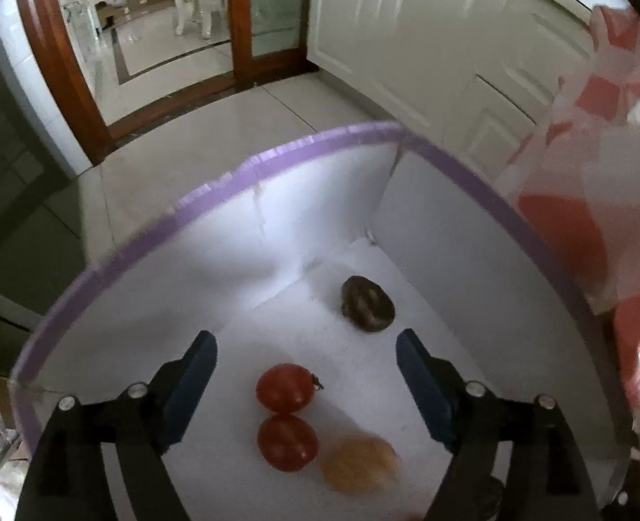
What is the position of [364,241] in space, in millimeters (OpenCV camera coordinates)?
(35, -15, 216)

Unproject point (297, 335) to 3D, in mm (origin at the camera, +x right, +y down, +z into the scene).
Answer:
(-15, 51, 182)

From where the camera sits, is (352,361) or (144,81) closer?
(352,361)

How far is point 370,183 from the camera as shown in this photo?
15.7 cm

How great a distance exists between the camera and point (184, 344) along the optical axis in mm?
157

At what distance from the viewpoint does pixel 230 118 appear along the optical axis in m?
0.960

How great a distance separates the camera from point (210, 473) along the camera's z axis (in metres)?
0.133

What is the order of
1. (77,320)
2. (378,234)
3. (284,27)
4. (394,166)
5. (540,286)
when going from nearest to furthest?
(77,320) → (540,286) → (394,166) → (378,234) → (284,27)

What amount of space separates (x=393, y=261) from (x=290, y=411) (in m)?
0.132

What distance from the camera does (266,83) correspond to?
1.088 metres

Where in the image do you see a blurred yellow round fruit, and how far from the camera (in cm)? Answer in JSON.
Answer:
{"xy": [359, 463], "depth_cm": 13.3}

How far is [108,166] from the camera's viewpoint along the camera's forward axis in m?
0.820

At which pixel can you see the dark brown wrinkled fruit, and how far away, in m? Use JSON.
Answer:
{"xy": [368, 303], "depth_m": 0.168}

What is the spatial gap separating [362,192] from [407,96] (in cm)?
83.0

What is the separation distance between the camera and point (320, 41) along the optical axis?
0.913 meters

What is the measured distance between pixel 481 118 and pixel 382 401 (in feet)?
2.488

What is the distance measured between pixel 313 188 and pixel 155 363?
14.5 centimetres

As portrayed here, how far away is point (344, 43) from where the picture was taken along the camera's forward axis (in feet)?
2.692

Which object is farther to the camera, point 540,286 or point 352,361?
point 352,361
